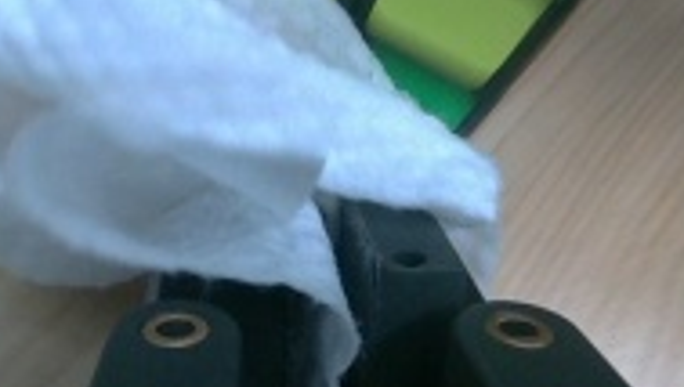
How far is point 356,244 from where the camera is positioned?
0.08 metres

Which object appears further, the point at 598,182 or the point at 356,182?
the point at 598,182

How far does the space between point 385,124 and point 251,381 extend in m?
0.03

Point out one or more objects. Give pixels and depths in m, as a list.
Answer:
- wet wipe (139,132): 0.077 m

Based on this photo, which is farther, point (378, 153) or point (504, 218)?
point (504, 218)

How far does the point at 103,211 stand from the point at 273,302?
2.1cm

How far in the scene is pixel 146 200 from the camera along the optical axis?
0.08 meters

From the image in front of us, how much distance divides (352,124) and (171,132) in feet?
0.07

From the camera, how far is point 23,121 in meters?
0.08

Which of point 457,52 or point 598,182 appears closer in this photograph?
point 457,52

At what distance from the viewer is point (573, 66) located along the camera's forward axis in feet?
0.47

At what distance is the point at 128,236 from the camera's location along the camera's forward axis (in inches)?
3.34

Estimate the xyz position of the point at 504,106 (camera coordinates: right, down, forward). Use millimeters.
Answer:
(27, -15, 137)

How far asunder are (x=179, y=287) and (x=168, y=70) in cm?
2.3

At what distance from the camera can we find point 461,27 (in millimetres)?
99

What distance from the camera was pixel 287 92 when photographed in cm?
8.3

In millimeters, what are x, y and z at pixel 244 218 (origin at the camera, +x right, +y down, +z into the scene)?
(-11, 3, 83)

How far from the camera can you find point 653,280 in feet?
0.43
